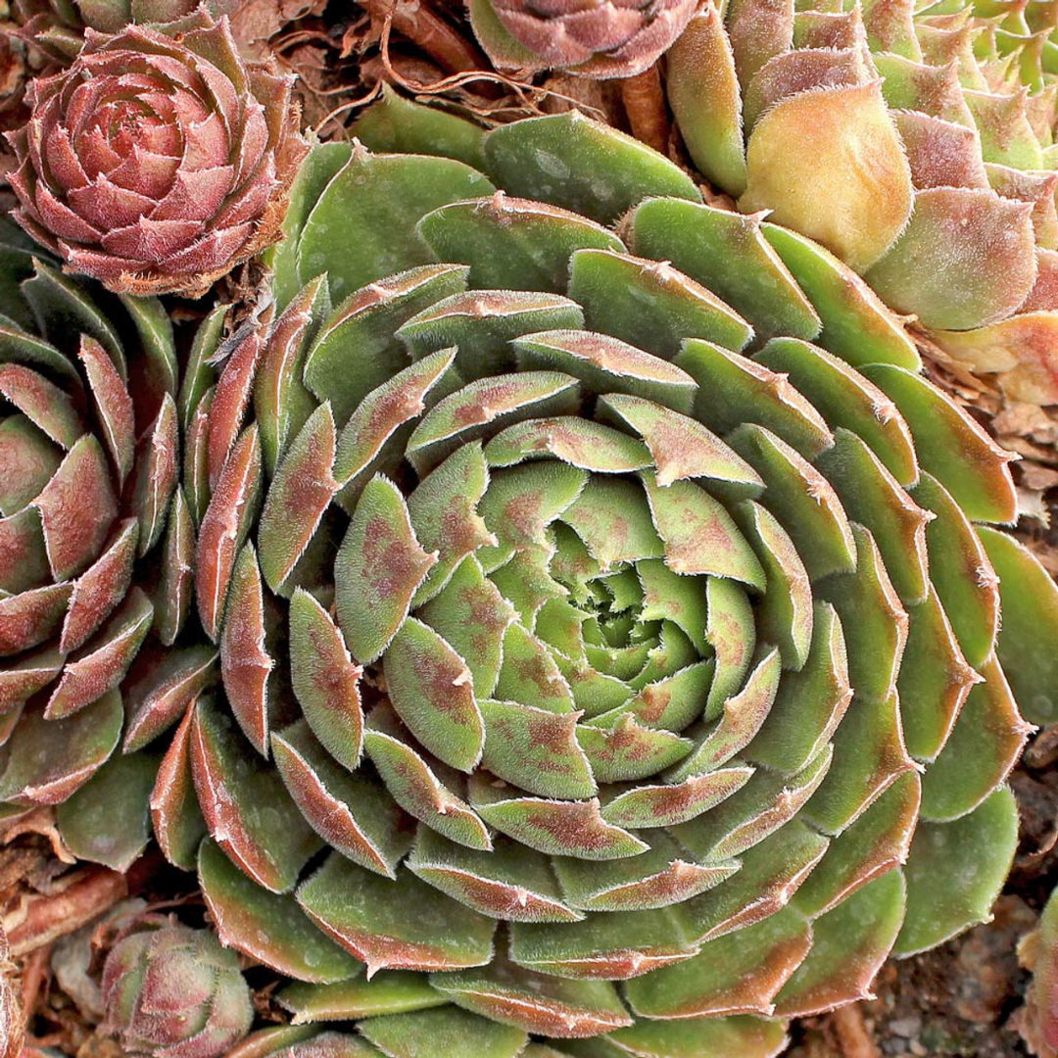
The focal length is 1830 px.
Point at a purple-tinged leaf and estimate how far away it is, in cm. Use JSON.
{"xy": [246, 651], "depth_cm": 20.0}
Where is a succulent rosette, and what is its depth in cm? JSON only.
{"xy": [157, 159], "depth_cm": 20.3}
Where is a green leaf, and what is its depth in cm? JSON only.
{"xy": [582, 166], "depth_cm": 21.8}
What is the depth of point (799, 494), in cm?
21.1
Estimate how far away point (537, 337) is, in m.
0.21
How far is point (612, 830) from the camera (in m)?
0.20
